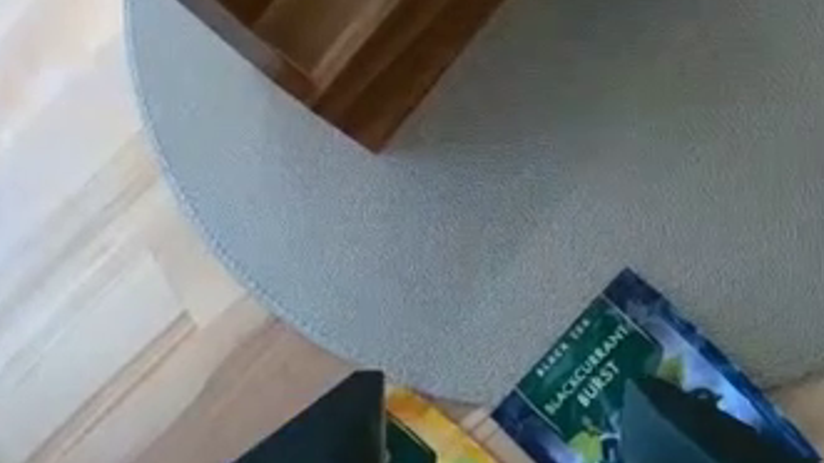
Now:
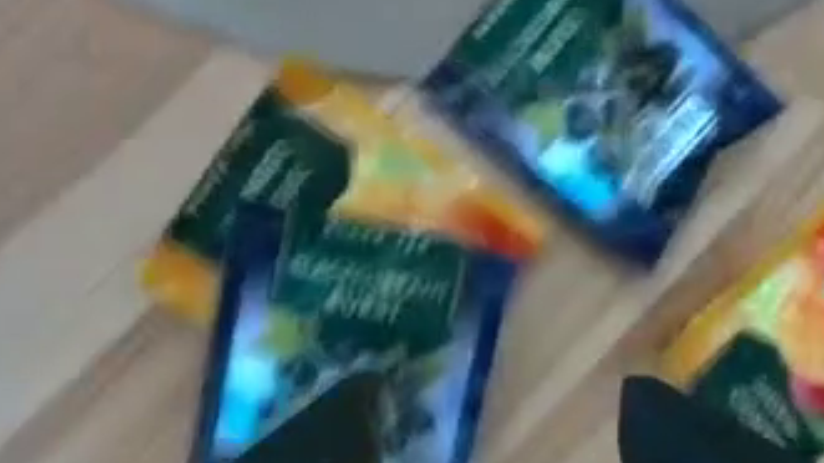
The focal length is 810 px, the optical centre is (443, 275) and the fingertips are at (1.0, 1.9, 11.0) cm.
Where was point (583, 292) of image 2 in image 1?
out of view
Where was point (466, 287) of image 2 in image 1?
out of view
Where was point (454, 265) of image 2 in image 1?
out of view
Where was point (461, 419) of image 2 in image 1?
out of view
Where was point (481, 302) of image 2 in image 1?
out of view
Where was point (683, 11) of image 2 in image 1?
[721, 360]
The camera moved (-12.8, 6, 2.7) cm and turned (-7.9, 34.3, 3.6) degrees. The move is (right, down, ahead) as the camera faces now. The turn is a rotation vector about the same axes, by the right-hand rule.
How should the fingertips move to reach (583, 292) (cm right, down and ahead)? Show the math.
Same point in image 1: out of view, so can't triangulate
Estimated depth ≈ 21.1 cm
Right of the camera = (x − centre x) × depth / focal length = (583 − 443) × 21.1 / 810 = 3.6 cm
Down from the camera = (y − centre y) × depth / focal length = (292 − 275) × 21.1 / 810 = 0.4 cm
From the fingertips = (right, down, depth) − fingertips = (3.6, 0.4, 21.1) − (1.0, 1.9, 11.0) = (2.6, -1.5, 10.1) cm
If I closed now, would that point be between the fingertips? no
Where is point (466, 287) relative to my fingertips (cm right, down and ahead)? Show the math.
Same point in image 1: out of view, so can't triangulate
Estimated depth ≈ 19.6 cm
Right of the camera = (x − centre x) × depth / focal length = (466 − 443) × 19.6 / 810 = 0.6 cm
Down from the camera = (y − centre y) × depth / focal length = (287 − 275) × 19.6 / 810 = 0.3 cm
From the fingertips = (right, down, depth) − fingertips = (0.6, 0.3, 19.6) − (1.0, 1.9, 11.0) = (-0.4, -1.6, 8.6) cm
If I closed now, would that point be between the fingertips? no
